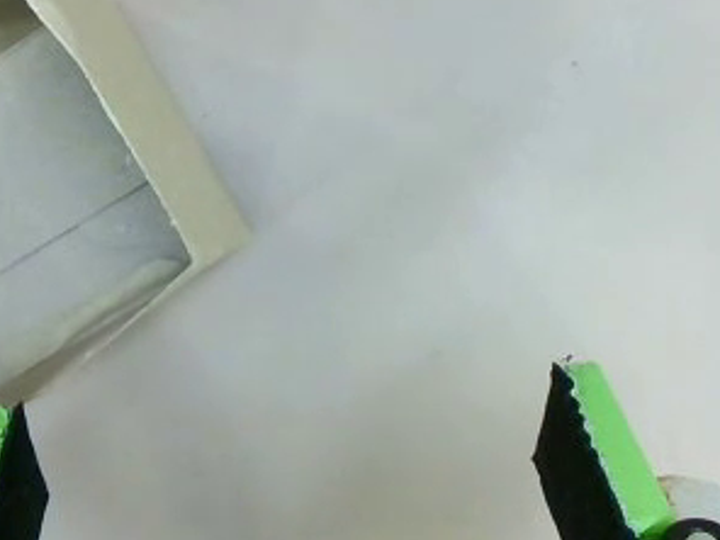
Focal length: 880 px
[request] How far does the spot at pixel (405, 349) lie from the point of view of this shot in cm?
[reply] 24.0 cm
[request] How far is the spot at pixel (689, 485) from me, looking through this camera in cm?
[reply] 11.0 cm
[request] Estimate depth: the spot at pixel (716, 329). (in cm)
[reply] 24.0 cm
[request] Next, the distance between the spot at pixel (519, 453) and the spot at pixel (339, 429). (in cm)
[reply] 5.1 cm
